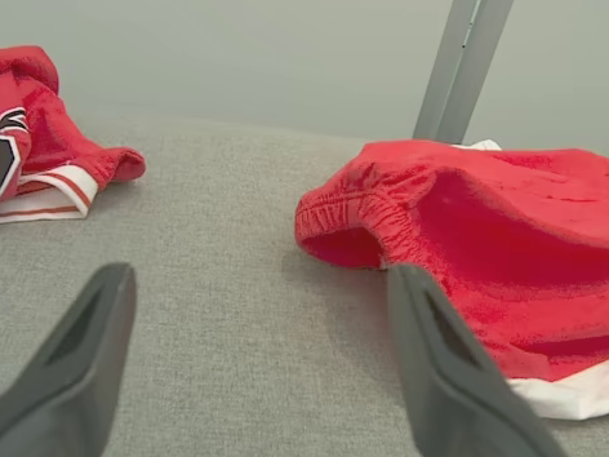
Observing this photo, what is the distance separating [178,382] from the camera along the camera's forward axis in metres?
0.259

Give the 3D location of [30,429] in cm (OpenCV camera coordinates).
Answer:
(-3.2, 2.4, 7.1)

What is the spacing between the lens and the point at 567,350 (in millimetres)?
312

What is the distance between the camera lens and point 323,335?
0.989 ft

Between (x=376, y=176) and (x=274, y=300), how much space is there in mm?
80

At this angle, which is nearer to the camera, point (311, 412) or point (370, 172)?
point (311, 412)

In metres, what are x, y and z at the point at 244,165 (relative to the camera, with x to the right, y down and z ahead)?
(-0.042, -0.044, 0.443)

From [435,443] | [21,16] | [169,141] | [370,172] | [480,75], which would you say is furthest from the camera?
[480,75]

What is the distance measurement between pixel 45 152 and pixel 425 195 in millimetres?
217

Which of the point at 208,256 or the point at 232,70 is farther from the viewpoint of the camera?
the point at 232,70

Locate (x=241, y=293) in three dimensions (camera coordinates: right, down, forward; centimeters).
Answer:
(-3.1, 3.3, 31.6)

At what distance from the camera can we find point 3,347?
25.4 cm

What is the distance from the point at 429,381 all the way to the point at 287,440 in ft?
0.586

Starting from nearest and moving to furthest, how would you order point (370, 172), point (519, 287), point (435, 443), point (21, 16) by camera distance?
point (435, 443) < point (370, 172) < point (519, 287) < point (21, 16)

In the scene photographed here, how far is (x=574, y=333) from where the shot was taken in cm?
30.7

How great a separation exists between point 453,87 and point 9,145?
67.1 centimetres

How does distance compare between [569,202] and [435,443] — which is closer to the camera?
[435,443]

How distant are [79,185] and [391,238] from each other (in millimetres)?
174

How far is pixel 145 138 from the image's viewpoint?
0.458m

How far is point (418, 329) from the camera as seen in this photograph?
0.300 feet

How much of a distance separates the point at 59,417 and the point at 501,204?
25.0 cm

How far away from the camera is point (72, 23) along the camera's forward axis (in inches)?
29.92

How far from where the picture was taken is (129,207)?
1.194 ft
